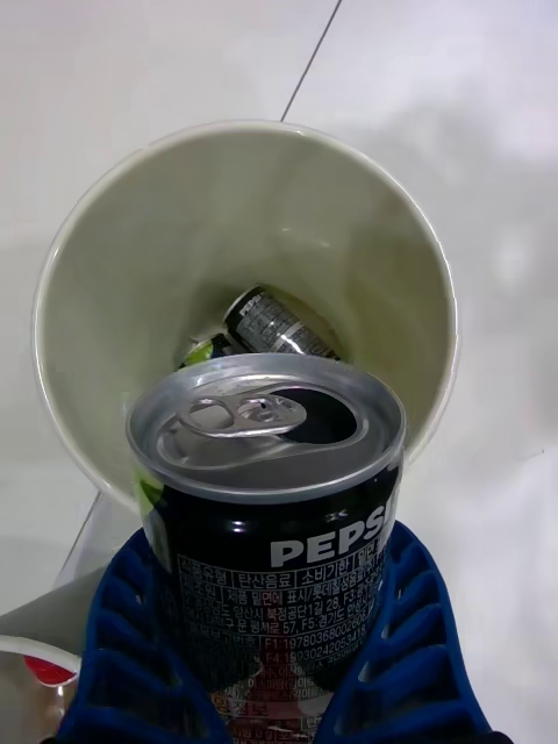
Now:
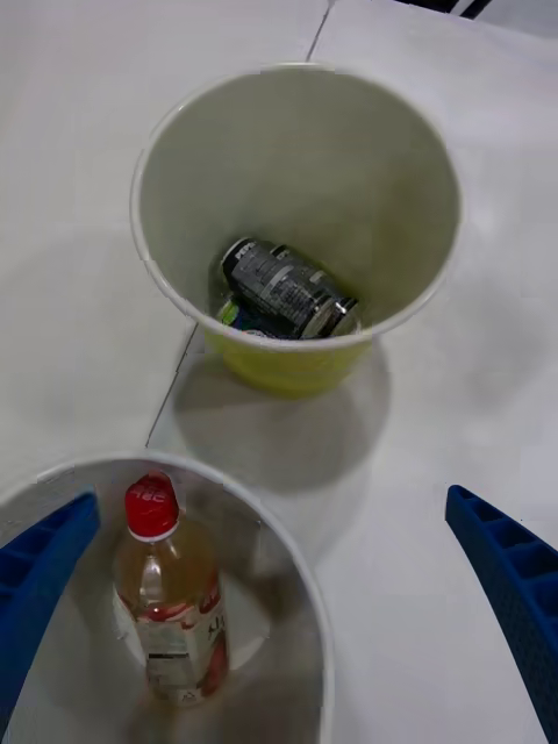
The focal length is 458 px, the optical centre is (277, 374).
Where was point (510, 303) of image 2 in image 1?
[523, 378]
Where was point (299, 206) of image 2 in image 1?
[282, 261]
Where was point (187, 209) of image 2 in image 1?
[133, 283]
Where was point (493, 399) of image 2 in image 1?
[482, 489]
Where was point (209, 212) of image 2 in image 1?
[168, 273]
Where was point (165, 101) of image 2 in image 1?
[152, 77]
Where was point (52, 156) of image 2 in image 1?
[16, 140]
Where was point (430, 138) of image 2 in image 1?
[430, 261]
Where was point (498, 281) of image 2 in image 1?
[514, 350]
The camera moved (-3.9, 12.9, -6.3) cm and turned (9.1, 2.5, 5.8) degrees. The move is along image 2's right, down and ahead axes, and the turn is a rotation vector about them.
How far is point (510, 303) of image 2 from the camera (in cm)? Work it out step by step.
Same point in image 1: (523, 378)
Lens distortion: small
With the camera's turn undone = (523, 378) rotated by (-9.1, -2.5, -5.8) degrees = (503, 427)
Parallax in y = 427 − 303 = 124 px
Pixels from centre = 427 − 374 = 53 px
Depth = (focal length × move down − pixels from centre × move ahead) / parallax = (458 × 12.9 − 53 × (-6.3)) / 124 = (5908.2 − (-333.9)) / 124 = 6242.1 / 124 = 50.3 cm
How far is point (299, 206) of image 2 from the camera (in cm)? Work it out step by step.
Same point in image 1: (282, 261)
Lens distortion: small
With the camera's turn undone = (282, 261) rotated by (-9.1, -2.5, -5.8) degrees = (255, 337)
Parallax in y = 337 − 206 = 131 px
Pixels from centre = 337 − 374 = -37 px
Depth = (focal length × move down − pixels from centre × move ahead) / parallax = (458 × 12.9 − (-37) × (-6.3)) / 131 = (5908.2 − 233.1) / 131 = 5675.1 / 131 = 43.3 cm
